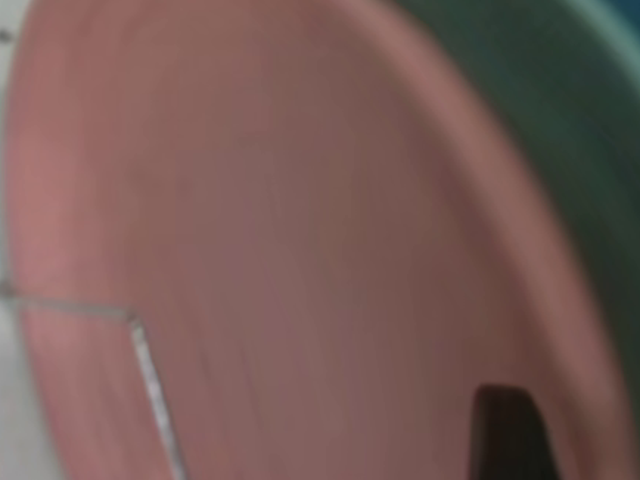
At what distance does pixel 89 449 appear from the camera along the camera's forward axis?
0.27 m

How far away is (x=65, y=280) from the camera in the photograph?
0.851ft

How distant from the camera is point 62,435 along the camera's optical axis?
0.890 ft

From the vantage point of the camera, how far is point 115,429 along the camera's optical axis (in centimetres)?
26.3

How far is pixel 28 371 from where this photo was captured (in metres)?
0.27

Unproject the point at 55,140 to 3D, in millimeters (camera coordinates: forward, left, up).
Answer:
(246, 72, 27)

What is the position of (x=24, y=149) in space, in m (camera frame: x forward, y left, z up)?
(0.252, 0.082, 0.025)

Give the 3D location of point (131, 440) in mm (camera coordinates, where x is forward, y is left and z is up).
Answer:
(261, 54, -58)

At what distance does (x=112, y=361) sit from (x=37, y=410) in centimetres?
3.4

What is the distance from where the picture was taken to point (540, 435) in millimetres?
107

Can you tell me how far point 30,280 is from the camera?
0.26m

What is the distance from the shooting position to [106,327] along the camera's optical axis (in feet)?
0.84

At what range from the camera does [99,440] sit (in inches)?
10.49
